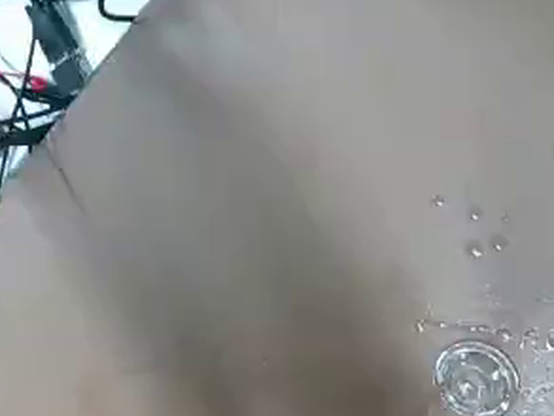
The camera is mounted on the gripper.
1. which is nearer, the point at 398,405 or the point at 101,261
The point at 398,405
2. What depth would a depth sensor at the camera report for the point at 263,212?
About 59.2 cm
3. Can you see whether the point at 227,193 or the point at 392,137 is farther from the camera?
The point at 227,193
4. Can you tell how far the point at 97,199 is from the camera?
About 69.6 cm
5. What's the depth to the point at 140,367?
About 70.5 cm
